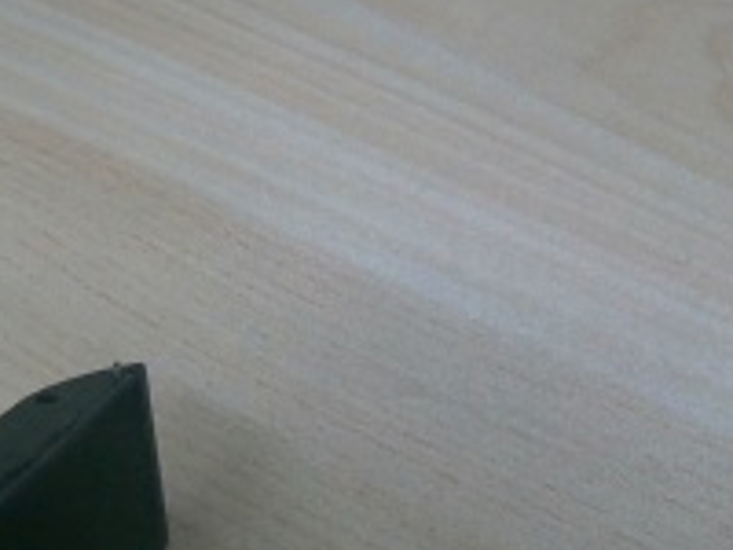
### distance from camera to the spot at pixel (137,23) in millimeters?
148 millimetres.

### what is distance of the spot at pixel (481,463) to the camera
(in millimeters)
101 millimetres.

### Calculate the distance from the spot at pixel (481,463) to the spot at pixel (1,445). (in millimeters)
56 millimetres.

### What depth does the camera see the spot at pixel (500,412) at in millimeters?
104 millimetres.

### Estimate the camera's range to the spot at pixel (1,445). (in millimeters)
69 millimetres.

